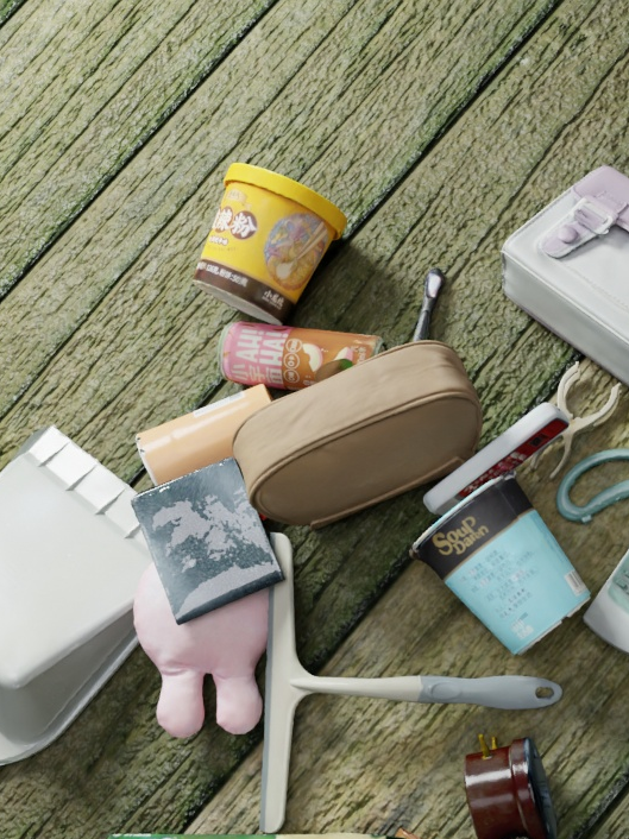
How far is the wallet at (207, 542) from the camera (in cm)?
91.3
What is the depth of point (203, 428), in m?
0.934
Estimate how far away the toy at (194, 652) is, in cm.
92.5
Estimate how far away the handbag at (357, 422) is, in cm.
91.0
